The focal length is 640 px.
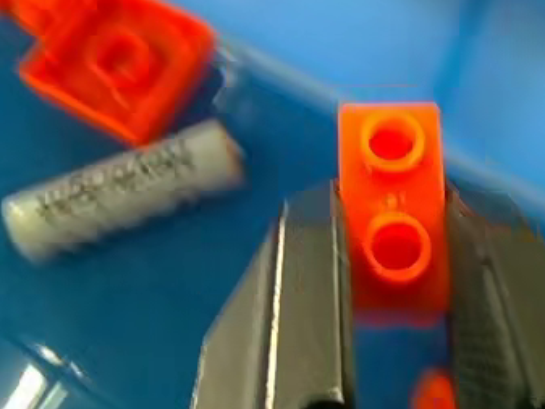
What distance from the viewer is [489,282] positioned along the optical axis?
0.069 m

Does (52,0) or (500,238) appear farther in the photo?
(52,0)

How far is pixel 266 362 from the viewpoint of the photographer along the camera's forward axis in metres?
0.063

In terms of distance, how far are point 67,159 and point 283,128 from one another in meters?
0.050

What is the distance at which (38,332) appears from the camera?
13.8cm

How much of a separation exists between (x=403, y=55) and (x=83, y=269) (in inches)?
3.27

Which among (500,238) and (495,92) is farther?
(495,92)

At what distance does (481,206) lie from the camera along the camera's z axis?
8.2 centimetres

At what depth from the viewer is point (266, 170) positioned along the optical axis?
0.143 m

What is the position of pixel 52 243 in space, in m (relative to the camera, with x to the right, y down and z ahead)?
(-0.047, 0.008, 0.140)

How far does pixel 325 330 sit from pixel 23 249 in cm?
9.6

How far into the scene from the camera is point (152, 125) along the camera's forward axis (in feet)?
0.475

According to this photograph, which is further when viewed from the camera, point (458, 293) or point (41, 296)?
point (41, 296)

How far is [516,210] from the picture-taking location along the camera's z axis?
81 millimetres

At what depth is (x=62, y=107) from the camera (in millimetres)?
150

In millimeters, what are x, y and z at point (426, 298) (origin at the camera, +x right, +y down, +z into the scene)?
(21, 13, 89)

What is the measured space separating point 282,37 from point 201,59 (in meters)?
0.020

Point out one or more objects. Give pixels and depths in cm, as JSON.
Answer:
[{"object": "orange brick", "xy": [393, 204], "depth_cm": 8.9}]
